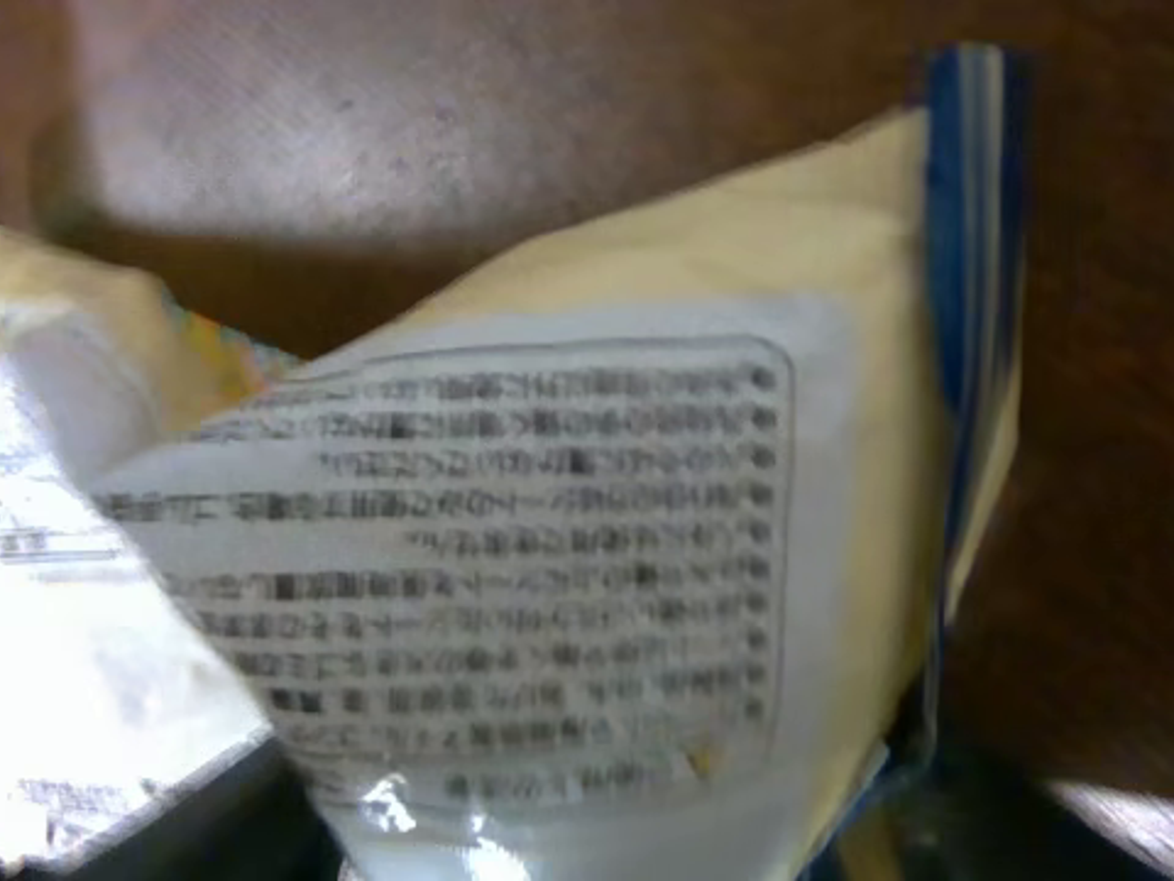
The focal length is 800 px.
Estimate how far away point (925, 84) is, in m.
0.073
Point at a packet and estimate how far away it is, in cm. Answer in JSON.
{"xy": [563, 546], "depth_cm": 6.5}
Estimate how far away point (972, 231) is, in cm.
7.0
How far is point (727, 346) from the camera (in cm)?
6.5
